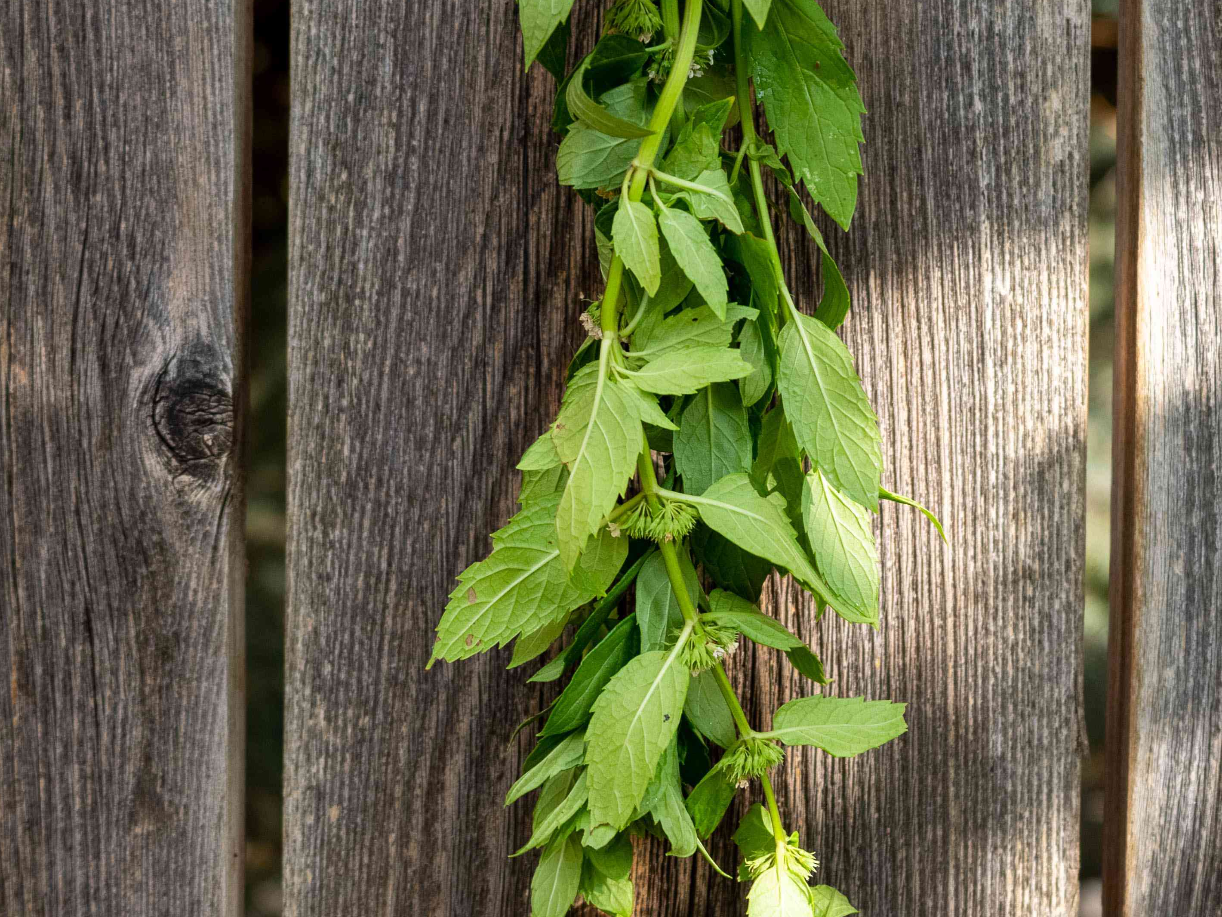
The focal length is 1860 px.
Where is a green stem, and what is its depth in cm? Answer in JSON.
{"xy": [691, 615], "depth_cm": 33.5}
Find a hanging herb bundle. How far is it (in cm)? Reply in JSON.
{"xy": [697, 345], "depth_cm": 32.6}
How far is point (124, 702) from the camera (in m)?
0.377
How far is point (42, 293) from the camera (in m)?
0.378
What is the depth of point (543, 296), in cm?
37.9
